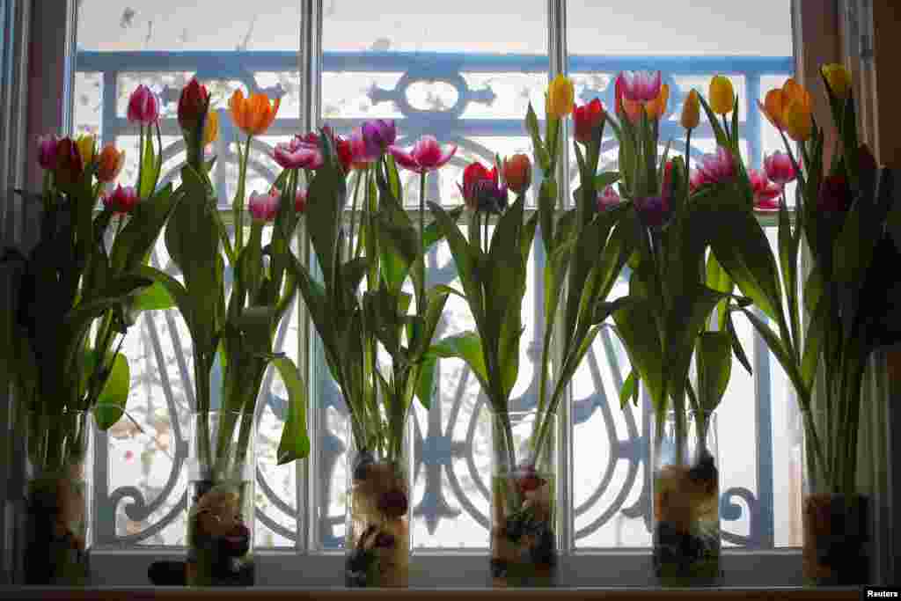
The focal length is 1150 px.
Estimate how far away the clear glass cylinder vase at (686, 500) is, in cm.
140.6
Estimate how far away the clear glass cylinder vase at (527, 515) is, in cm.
141.1
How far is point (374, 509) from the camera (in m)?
1.41
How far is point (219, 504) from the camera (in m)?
1.41
